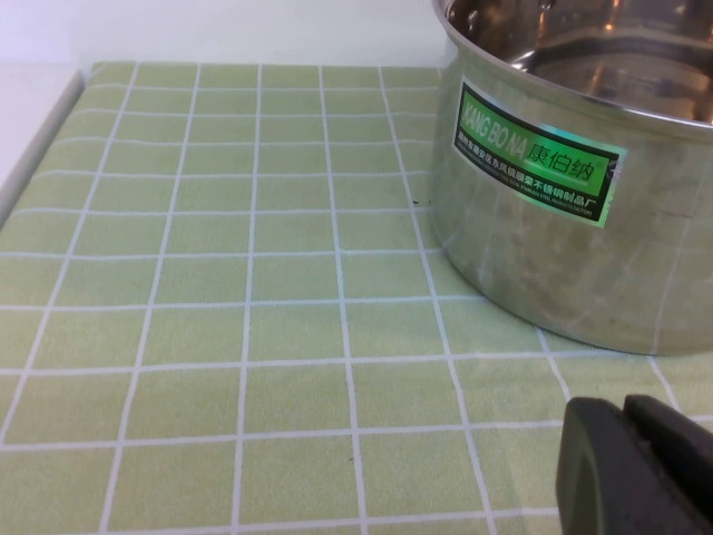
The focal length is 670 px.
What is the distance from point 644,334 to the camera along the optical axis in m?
0.33

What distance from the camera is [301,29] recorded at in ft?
1.83

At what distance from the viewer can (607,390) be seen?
1.055ft

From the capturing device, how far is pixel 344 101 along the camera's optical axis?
0.54m

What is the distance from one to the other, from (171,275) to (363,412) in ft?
0.46

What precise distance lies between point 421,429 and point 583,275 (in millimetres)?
103

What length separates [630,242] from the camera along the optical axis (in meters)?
0.29

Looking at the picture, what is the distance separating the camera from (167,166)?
45.5 cm

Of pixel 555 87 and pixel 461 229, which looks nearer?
pixel 555 87

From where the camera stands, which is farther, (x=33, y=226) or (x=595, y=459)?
(x=33, y=226)

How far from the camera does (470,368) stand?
32.8 cm

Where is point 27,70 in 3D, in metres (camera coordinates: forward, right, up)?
(0.545, -0.261, 0.166)

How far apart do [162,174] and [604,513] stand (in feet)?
1.35

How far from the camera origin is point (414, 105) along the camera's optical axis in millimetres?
538

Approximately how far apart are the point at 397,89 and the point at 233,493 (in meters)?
0.38

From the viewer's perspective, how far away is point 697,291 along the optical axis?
0.987ft

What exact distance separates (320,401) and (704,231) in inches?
7.02

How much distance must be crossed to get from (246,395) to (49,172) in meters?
0.23

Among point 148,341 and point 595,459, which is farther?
point 148,341

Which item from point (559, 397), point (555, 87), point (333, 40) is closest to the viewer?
point (555, 87)

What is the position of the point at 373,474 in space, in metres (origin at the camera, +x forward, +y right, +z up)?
(0.281, 0.009, -0.082)

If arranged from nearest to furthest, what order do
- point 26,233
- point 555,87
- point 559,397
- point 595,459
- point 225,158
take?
point 595,459 < point 555,87 < point 559,397 < point 26,233 < point 225,158

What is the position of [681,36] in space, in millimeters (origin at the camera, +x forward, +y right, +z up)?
(423, 205, 150)
